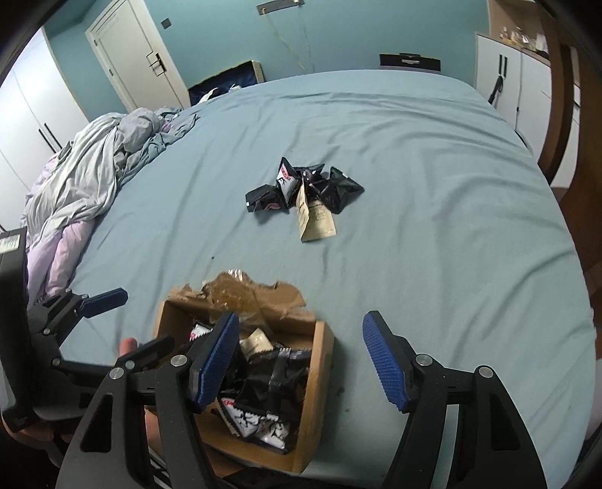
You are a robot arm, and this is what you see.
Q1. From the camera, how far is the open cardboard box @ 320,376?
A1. 159 millimeters

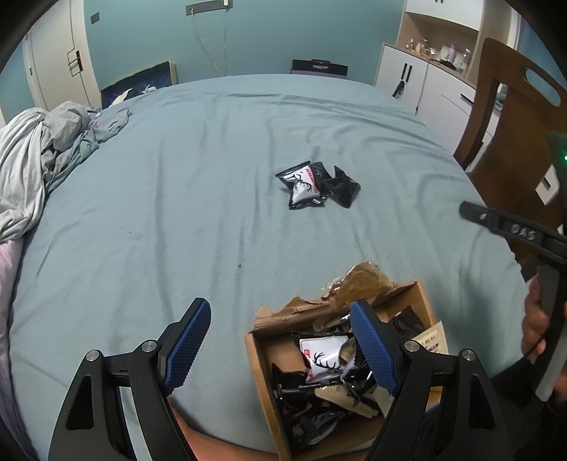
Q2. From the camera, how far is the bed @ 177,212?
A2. 307 millimeters

